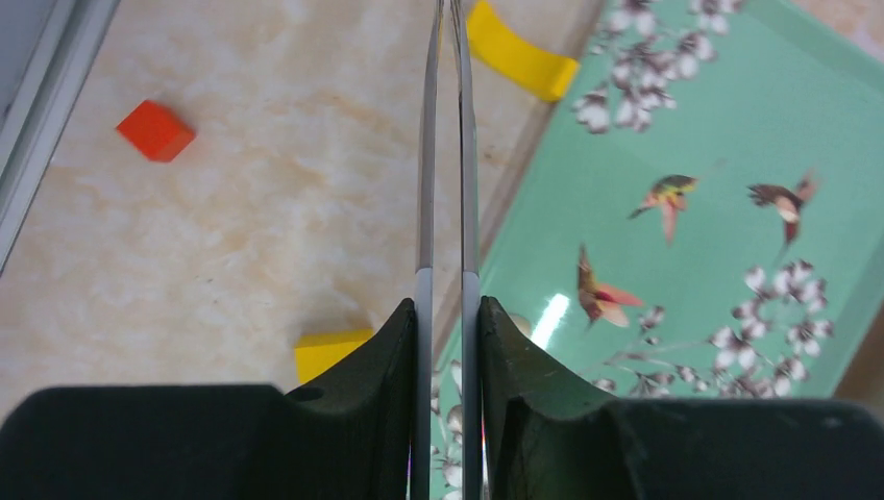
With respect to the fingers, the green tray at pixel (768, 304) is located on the right.
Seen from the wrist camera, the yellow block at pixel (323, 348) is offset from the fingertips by 7.9 cm left.
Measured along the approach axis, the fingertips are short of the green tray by 11.4 cm.
